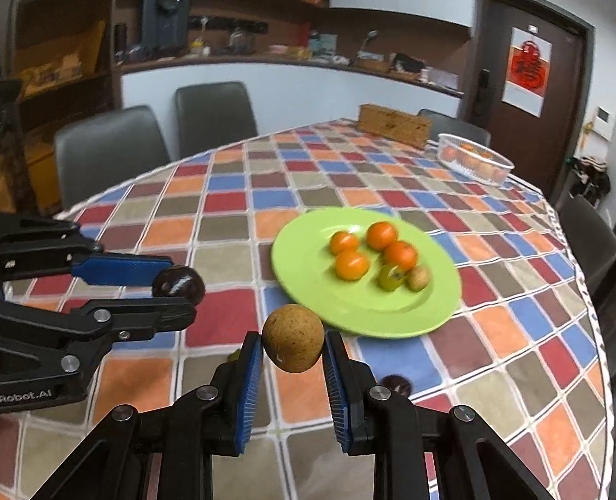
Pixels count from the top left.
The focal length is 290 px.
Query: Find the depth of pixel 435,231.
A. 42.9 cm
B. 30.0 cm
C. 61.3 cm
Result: A
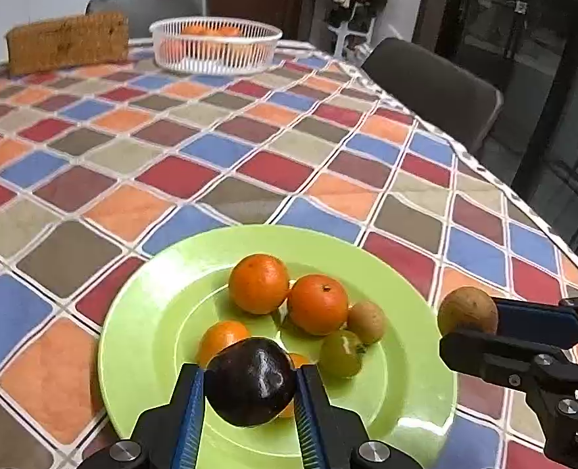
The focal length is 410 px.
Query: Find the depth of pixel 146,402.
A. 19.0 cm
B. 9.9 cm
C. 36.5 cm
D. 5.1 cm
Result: A
